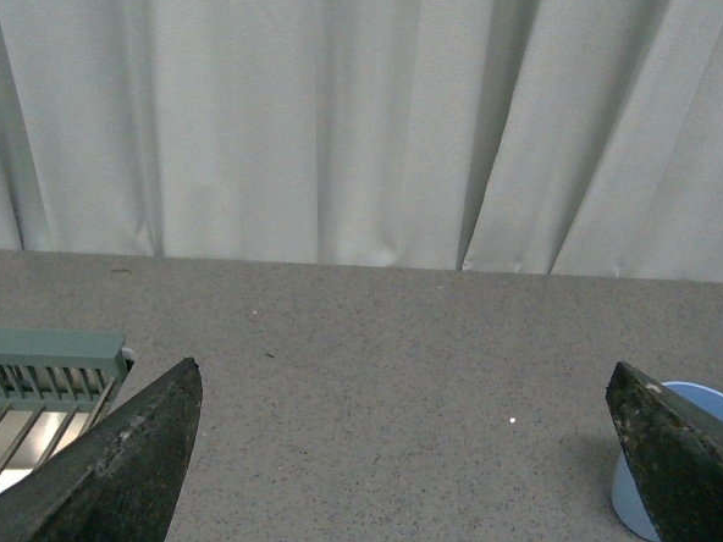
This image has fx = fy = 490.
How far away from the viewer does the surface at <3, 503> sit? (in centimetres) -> 6 cm
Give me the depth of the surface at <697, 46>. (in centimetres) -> 52 cm
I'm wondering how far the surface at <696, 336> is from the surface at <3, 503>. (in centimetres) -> 69 cm
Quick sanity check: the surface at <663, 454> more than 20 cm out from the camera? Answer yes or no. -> No
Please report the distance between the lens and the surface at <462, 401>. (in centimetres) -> 47 cm
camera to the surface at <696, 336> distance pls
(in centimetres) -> 58 cm
